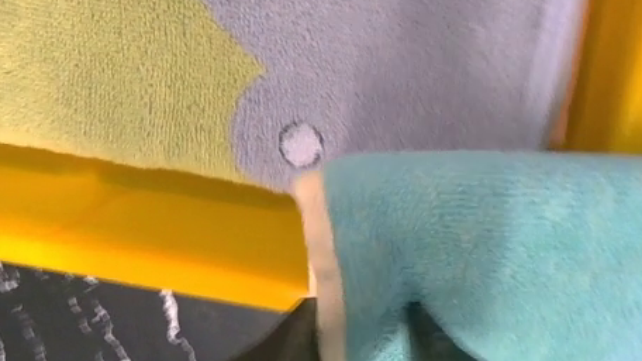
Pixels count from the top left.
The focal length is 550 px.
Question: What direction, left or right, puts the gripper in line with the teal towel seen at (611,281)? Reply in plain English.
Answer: In the photo, the teal towel seen at (611,281) is found to the right of the gripper.

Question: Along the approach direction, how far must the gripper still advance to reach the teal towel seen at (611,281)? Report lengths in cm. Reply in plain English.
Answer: Looking down the gripper's axis, the fingertips are behind the teal towel seen at (611,281) by 1.0 cm.

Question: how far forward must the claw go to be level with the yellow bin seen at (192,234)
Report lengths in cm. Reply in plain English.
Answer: Looking down the gripper's axis, the fingertips are behind the yellow bin seen at (192,234) by 4.3 cm.

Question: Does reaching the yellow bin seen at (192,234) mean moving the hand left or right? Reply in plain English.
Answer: Aligning the TCP with the yellow bin seen at (192,234) requires a shift to the left.

